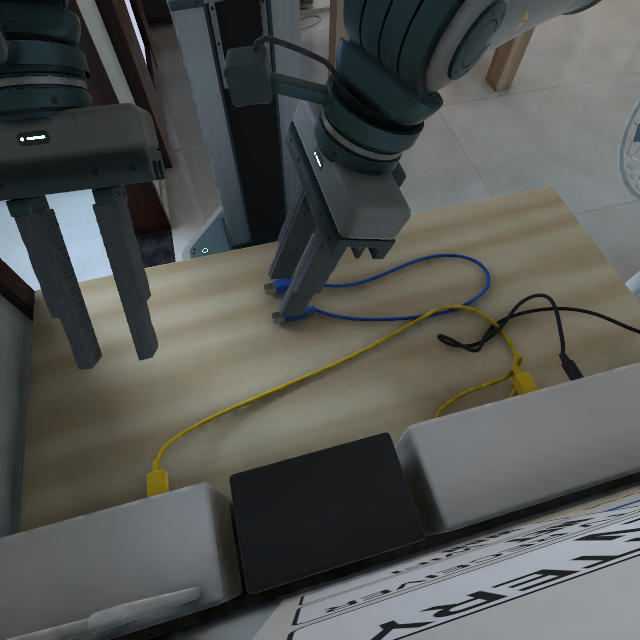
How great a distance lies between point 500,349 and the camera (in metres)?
0.473

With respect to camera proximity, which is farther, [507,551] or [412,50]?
[412,50]

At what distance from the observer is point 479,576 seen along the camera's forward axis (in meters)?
0.116

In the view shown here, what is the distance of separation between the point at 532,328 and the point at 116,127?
450mm

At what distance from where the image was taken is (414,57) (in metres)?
0.219

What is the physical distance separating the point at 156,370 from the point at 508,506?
354 mm

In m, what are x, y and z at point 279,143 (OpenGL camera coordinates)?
(-0.099, 0.431, -1.042)

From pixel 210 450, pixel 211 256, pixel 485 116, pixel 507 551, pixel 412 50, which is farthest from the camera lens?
pixel 485 116

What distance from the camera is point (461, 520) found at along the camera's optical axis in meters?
0.308

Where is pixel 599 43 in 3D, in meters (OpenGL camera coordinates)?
(1.564, 1.547, -2.387)

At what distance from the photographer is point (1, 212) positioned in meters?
1.725

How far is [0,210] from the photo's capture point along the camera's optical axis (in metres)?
1.730

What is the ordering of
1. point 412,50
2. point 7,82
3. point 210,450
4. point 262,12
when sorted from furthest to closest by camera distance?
point 262,12, point 210,450, point 7,82, point 412,50

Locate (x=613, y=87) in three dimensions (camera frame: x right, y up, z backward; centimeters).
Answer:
(150.4, 119.2, -218.7)

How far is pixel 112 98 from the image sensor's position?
120.9 cm

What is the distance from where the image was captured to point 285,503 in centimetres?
31.2

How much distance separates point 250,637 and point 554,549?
0.117m

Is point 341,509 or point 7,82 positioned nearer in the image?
point 7,82

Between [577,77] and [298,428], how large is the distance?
104.05 inches

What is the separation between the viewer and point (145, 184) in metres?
1.481

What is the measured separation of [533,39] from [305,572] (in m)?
2.995

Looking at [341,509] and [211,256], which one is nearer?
[341,509]

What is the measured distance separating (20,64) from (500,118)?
88.33 inches
